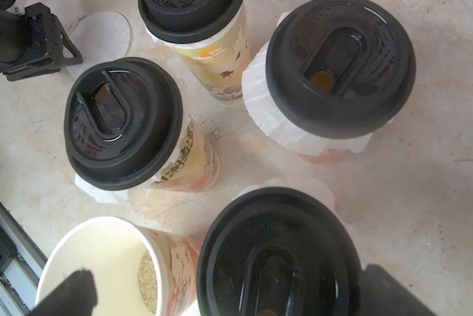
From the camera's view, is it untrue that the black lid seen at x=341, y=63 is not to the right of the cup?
yes
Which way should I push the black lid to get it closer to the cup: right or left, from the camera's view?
left
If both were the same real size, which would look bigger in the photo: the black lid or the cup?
the black lid
